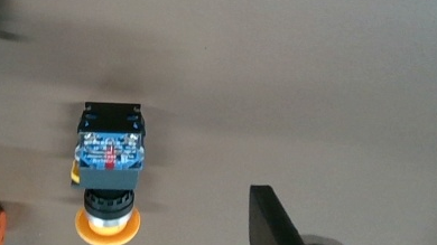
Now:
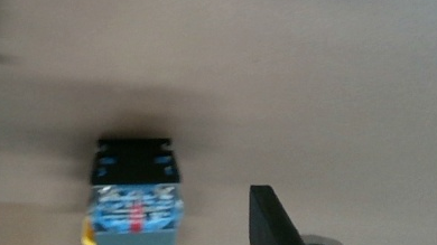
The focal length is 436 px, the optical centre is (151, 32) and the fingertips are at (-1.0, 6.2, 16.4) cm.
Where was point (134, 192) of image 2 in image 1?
[109, 139]
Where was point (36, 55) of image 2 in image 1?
[41, 36]
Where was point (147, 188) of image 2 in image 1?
[119, 136]
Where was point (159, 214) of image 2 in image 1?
[127, 156]
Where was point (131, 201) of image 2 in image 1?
[106, 145]
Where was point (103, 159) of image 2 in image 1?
[88, 115]
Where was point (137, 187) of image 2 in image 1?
[111, 134]
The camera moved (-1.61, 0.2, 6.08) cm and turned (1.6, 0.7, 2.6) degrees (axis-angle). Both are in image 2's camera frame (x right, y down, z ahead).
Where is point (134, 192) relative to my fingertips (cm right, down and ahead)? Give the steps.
In image 1: (109, 139)
Lens distortion: small
With the camera's turn undone = (109, 139) rotated by (-1.6, -0.7, -2.6) degrees = (109, 154)
Shift in y = 154 - 192 = -38 px
Pixels from centre = 154 - 32 = 122 px
Depth = (focal length × move down - pixels from centre × move ahead) / shift = (436 × 0.2 - 122 × 6.08) / (-38) = (87.2 - 741.76) / (-38) = -654.56 / (-38) = 17.2 cm
Right of the camera = (x - centre x) × depth / focal length = (134 - 151) × 17.2 / 436 = -0.7 cm
Down from the camera = (y - centre y) × depth / focal length = (192 - 32) × 17.2 / 436 = 6.3 cm
Offset = (right, down, depth) - fingertips = (-0.7, 6.3, 17.2) - (-1.0, 6.2, 16.4) = (0.3, 0.1, 0.8) cm
Between the fingers? maybe
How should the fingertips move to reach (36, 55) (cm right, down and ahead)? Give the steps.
In image 1: (41, 36)
Lens distortion: small
With the camera's turn undone = (41, 36) rotated by (-1.6, -0.7, -2.6) degrees = (36, 53)
Shift in y = 53 - 55 = -2 px, too small to triangulate
Depth ≈ 17.1 cm
Right of the camera = (x - centre x) × depth / focal length = (36 - 151) × 17.1 / 436 = -4.5 cm
Down from the camera = (y - centre y) × depth / focal length = (55 - 32) × 17.1 / 436 = 0.9 cm
Offset = (right, down, depth) - fingertips = (-4.5, 0.9, 17.1) - (-1.0, 6.2, 16.4) = (-3.5, -5.3, 0.7) cm
Between the fingers? no
